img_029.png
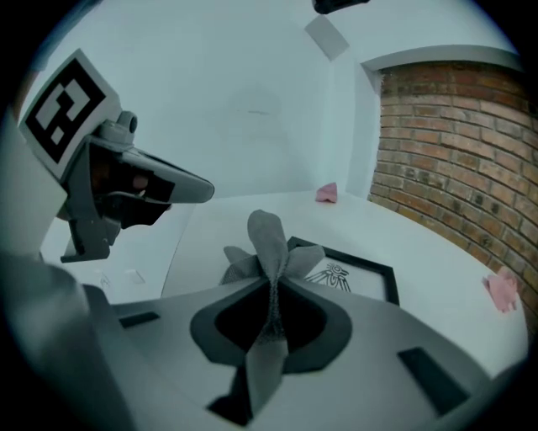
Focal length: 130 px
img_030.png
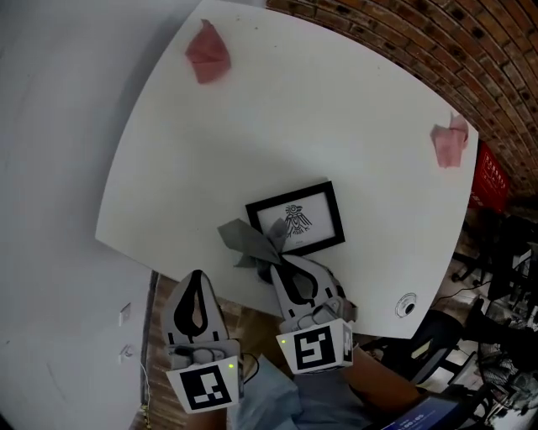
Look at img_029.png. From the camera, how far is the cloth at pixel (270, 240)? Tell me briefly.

Close to 5.1 inches.

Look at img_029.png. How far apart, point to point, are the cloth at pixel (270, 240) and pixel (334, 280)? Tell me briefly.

approx 3.3 inches

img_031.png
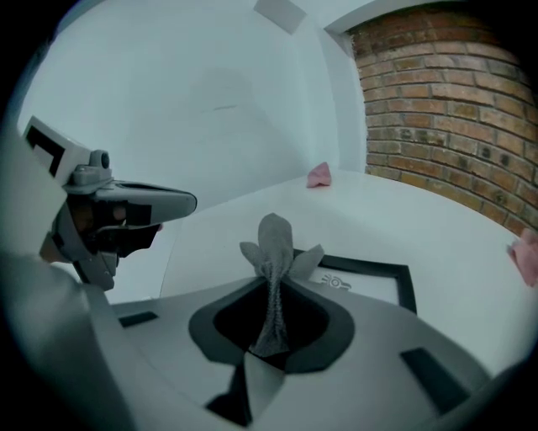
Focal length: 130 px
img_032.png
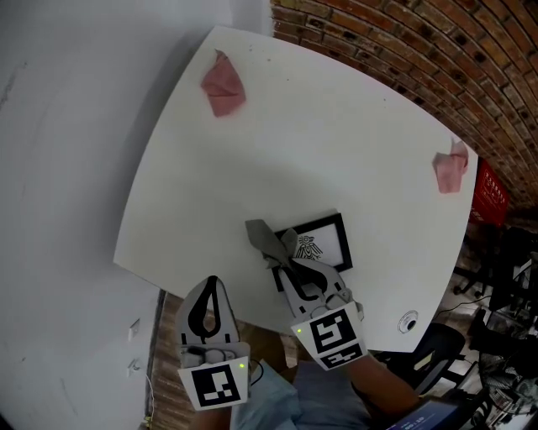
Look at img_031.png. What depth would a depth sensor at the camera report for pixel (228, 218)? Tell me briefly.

About 11.1 inches from the camera.

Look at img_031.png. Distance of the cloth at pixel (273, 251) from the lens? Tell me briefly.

That's 4.8 inches.

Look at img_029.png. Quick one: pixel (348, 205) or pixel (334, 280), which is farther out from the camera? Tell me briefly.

I'd go with pixel (348, 205).

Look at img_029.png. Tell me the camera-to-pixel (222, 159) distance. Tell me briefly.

Roughly 17.1 inches.

